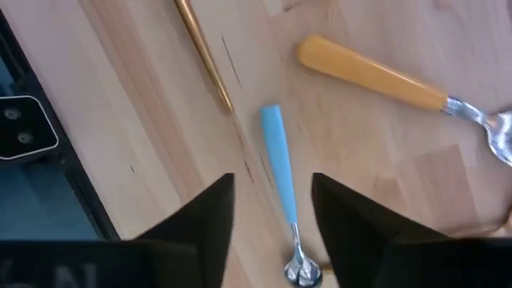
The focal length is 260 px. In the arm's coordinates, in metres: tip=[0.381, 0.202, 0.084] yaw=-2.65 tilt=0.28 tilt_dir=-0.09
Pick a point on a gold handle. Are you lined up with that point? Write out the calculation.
Gold handle: at (204, 56)
Going straight down, the gripper lands at: (296, 144)
Gap right in the picture ≈ -0.065 m
Gap up in the picture ≈ 0.060 m
Picture right, in the arm's axes = (cos(yaw), sin(yaw)) = (cos(-2.65), sin(-2.65)) = (-0.882, -0.472)
Picture up, in the arm's axes = (-sin(yaw), cos(yaw)) = (0.472, -0.882)
Move = gap right × picture right + gap up × picture up = -0.065 × (-0.882, -0.472) + 0.060 × (0.472, -0.882) = (0.086, -0.022) m
Target = tip + move = (0.381, 0.202) + (0.086, -0.022) = (0.467, 0.180) m
Length of the move = √(0.086² + (-0.022)²) = 0.089 m
Lined up (within 0.02 m)? 0.089 ≥ 0.02, so no
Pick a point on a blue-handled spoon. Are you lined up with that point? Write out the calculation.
Blue-handled spoon: at (280, 171)
Going straight down, the gripper lands at: (296, 144)
Gap right in the picture ≈ -0.010 m
Gap up in the picture ≈ -0.019 m
Picture right, in the arm's axes = (cos(yaw), sin(yaw)) = (cos(-2.65), sin(-2.65)) = (-0.882, -0.472)
Picture up, in the arm's axes = (-sin(yaw), cos(yaw)) = (0.472, -0.882)
Move = gap right × picture right + gap up × picture up = -0.010 × (-0.882, -0.472) + (-0.019) × (0.472, -0.882) = (0.000, 0.021) m
Target = tip + move = (0.381, 0.202) + (0.000, 0.021) = (0.381, 0.223) m
Length of the move = √(0.000² + 0.021²) = 0.021 m
Lined up (within 0.02 m)? 0.021 ≥ 0.02, so no
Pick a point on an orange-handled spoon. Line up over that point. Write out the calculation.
Orange-handled spoon: at (376, 76)
Going straight down, the gripper lands at: (296, 144)
Gap right in the picture ≈ 0.049 m
Gap up in the picture ≈ 0.047 m
Picture right, in the arm's axes = (cos(yaw), sin(yaw)) = (cos(-2.65), sin(-2.65)) = (-0.882, -0.472)
Picture up, in the arm's axes = (-sin(yaw), cos(yaw)) = (0.472, -0.882)
Move = gap right × picture right + gap up × picture up = 0.049 × (-0.882, -0.472) + 0.047 × (0.472, -0.882) = (-0.021, -0.065) m
Target = tip + move = (0.381, 0.202) + (-0.021, -0.065) = (0.360, 0.137) m
Length of the move = √((-0.021)² + (-0.065)²) = 0.068 m
Lined up before moving (within 0.02 m)? 0.068 ≥ 0.02, so no
